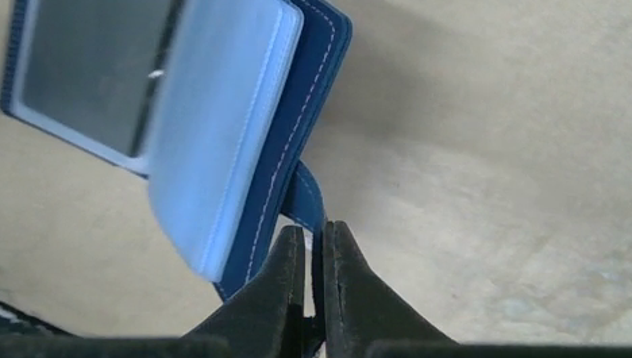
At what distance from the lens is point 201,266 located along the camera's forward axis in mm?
184

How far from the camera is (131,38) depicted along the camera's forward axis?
0.726 ft

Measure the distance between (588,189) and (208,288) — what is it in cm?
15.7

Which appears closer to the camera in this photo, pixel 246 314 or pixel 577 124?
pixel 246 314

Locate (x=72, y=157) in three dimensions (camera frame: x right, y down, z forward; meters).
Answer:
(-0.105, -0.009, 0.253)

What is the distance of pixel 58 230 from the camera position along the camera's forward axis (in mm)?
269

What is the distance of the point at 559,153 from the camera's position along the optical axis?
0.645ft

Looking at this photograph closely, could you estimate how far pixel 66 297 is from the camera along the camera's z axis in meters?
0.281

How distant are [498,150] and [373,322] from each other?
133 millimetres

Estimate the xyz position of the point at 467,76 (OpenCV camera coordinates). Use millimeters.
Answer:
(51, -35, 197)

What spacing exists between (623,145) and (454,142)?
0.178ft

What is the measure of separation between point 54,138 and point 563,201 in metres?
0.206

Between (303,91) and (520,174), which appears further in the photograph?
(520,174)

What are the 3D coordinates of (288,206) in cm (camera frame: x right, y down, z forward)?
(-0.8, 0.8, 16.6)

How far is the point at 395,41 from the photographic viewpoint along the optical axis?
7.86 inches

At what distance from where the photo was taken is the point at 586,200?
20.0 centimetres

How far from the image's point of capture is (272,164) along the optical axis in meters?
0.163

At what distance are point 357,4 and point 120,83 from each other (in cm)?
9.8

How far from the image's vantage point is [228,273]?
0.181 m

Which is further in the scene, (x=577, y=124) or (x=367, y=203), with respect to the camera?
(x=367, y=203)

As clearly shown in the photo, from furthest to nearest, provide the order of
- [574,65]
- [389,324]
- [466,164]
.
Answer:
1. [466,164]
2. [574,65]
3. [389,324]

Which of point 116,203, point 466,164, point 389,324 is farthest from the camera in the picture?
point 116,203

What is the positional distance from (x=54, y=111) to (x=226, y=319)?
0.620ft
